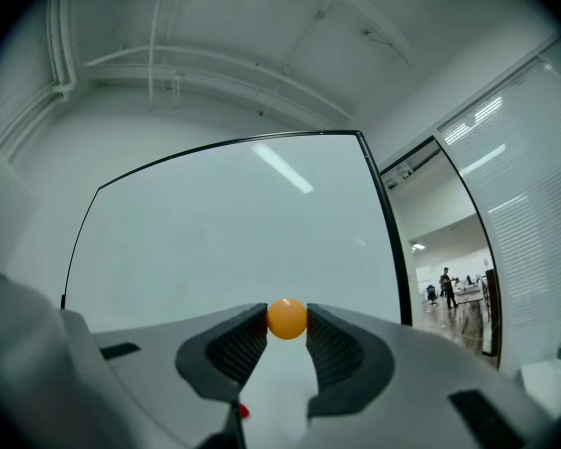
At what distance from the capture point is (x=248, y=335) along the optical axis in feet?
0.253

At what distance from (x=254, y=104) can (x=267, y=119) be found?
0.272m

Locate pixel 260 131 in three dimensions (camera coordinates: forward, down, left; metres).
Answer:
(1.695, -1.148, 0.254)

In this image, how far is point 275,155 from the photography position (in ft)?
1.036

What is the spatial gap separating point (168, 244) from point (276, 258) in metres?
0.225

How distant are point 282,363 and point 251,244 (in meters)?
0.186

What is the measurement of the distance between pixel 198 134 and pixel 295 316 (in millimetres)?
1734

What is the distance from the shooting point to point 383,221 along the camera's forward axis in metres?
0.229

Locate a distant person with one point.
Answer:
(447, 286)

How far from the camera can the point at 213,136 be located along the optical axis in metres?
1.352

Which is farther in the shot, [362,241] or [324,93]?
[324,93]

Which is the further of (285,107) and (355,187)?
(285,107)

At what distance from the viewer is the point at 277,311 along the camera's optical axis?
0.353ft

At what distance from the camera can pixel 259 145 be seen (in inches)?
13.19

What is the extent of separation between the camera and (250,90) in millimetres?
1363

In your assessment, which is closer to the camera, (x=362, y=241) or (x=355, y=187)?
(x=362, y=241)

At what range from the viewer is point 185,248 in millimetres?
260

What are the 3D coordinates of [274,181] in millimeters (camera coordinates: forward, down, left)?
(288, -84, 12)
